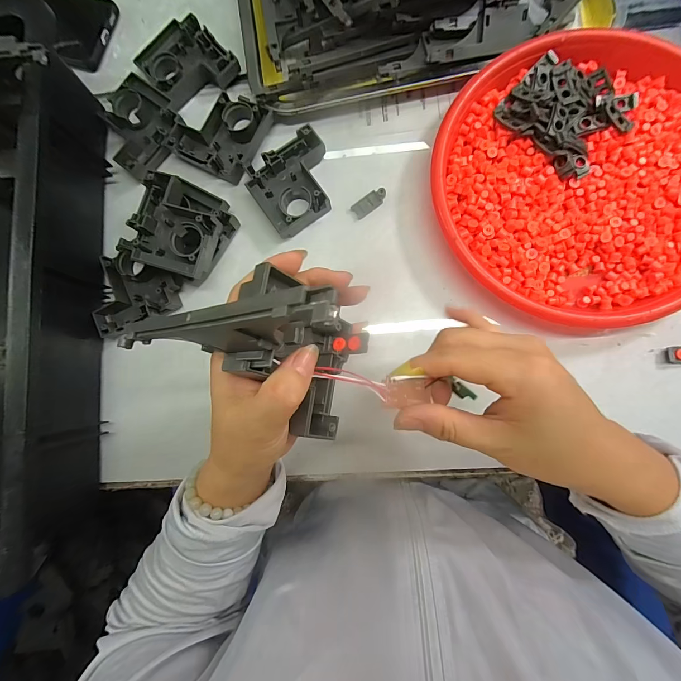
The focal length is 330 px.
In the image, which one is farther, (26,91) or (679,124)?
(679,124)

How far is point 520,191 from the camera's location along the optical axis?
0.941 feet

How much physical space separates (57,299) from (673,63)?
549 mm

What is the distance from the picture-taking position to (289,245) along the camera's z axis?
0.322 metres

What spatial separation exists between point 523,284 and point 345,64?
10.10 inches

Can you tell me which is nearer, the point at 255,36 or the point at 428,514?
the point at 428,514

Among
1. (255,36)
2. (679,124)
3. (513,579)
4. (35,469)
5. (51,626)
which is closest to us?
(513,579)

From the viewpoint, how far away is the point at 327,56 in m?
0.297

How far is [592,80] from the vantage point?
300mm

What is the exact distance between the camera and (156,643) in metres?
0.231

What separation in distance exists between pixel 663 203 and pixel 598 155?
0.066m

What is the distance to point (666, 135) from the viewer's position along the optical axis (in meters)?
0.285

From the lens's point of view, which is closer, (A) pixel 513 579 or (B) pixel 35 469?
(A) pixel 513 579

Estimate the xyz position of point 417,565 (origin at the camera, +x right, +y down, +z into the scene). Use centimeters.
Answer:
(4.7, 13.7, 20.3)

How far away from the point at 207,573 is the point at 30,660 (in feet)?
2.456

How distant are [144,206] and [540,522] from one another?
55.6 centimetres

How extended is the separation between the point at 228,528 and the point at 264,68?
1.330 ft

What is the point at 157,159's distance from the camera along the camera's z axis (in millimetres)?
331

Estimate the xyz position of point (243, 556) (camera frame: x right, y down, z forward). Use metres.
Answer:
(-0.075, 0.167, 0.257)

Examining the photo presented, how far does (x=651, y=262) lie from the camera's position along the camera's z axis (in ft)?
0.910

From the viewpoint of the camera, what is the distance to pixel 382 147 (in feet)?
1.063

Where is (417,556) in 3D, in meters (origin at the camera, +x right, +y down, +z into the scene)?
(0.048, 0.136, 0.209)

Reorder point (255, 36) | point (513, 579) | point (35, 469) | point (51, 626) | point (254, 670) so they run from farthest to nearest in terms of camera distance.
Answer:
point (51, 626), point (255, 36), point (35, 469), point (513, 579), point (254, 670)
